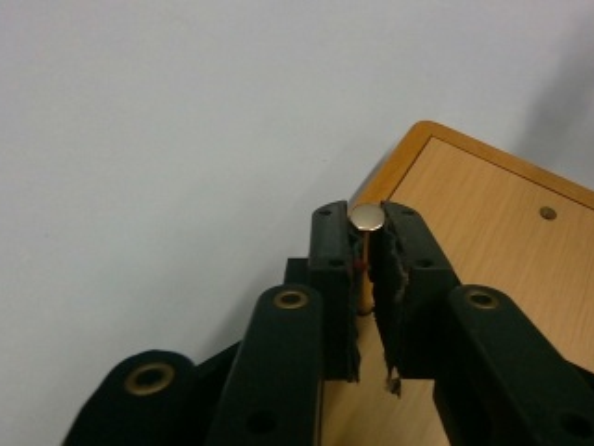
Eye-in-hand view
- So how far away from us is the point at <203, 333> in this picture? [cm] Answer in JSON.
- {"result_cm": 13}
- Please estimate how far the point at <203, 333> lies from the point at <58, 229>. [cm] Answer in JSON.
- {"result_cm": 7}
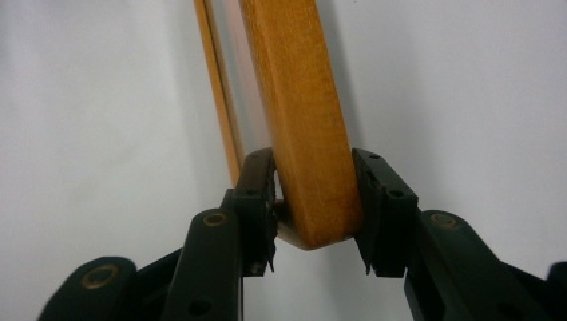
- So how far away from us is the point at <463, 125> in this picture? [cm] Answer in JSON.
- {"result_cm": 21}
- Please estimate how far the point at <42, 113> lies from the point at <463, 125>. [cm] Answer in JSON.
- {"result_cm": 29}
